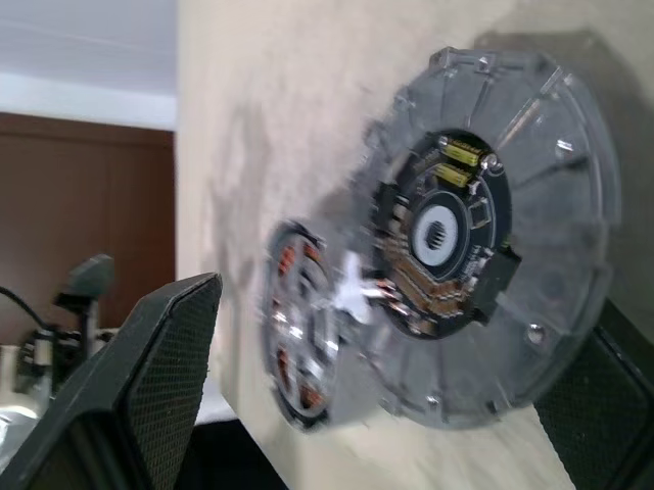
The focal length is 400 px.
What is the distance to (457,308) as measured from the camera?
88mm

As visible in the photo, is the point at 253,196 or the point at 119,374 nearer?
the point at 119,374

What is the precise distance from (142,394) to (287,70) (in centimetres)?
21.4

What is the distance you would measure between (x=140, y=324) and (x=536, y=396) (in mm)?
70

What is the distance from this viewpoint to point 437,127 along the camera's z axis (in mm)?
99

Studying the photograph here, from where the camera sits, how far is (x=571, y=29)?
0.09 meters

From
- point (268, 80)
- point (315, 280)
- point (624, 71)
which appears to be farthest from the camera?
point (268, 80)

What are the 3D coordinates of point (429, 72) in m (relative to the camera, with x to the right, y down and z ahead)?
(0.027, -0.043, 0.099)

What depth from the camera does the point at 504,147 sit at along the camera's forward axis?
79 millimetres

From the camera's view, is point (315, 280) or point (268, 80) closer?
point (315, 280)

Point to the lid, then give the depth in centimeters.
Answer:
(492, 256), 8.1 centimeters

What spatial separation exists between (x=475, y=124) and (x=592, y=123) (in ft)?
0.08

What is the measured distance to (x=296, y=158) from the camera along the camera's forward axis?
0.760 ft

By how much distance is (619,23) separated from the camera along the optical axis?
3.21 inches

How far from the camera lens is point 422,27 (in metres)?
0.13

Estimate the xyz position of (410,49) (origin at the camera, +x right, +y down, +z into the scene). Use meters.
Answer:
(0.031, -0.068, 0.139)

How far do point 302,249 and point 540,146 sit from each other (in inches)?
4.06

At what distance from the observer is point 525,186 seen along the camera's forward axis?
0.07 meters
